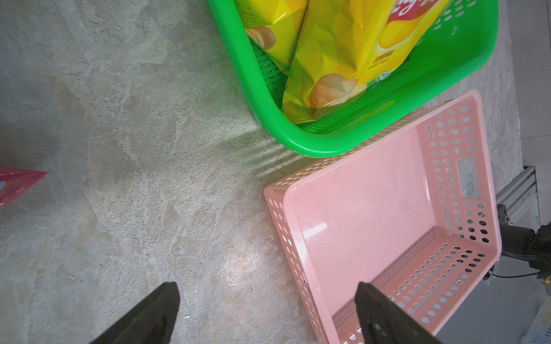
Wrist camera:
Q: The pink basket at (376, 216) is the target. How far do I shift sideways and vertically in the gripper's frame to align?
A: Right 17.1 cm, down 10.2 cm
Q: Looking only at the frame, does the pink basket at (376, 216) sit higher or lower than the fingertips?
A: Higher
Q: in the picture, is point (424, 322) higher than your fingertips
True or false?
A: False
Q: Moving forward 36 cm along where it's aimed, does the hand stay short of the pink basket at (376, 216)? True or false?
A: False
